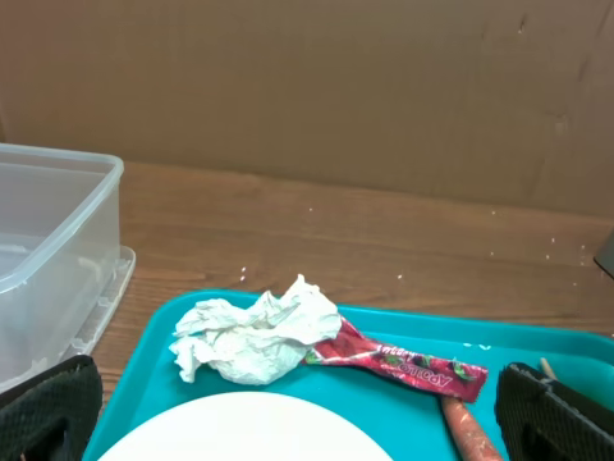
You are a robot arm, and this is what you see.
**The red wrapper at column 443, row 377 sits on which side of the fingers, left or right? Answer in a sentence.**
To bring the tool in line with the red wrapper at column 443, row 377, nudge it right.

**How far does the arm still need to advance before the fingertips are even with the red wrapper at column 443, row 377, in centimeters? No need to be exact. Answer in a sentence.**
Ignoring sideways offset, the red wrapper at column 443, row 377 is ahead of the fingertips along the gripper's pointing direction by 14 cm.

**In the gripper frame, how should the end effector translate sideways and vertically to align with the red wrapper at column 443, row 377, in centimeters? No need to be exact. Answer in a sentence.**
To line the gripper up with the red wrapper at column 443, row 377 in its own frame, it should move 10 cm to the right and 14 cm down.

